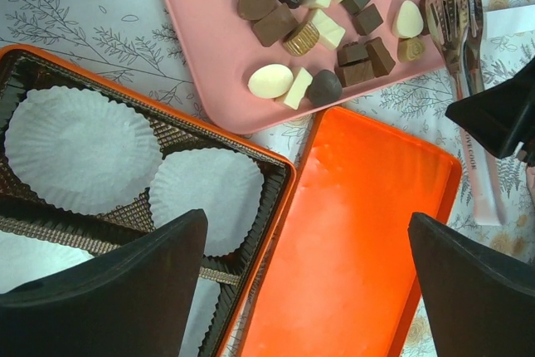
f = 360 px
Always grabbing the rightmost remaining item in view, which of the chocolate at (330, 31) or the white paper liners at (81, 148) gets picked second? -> the white paper liners
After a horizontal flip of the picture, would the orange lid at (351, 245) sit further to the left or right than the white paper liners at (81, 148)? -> left
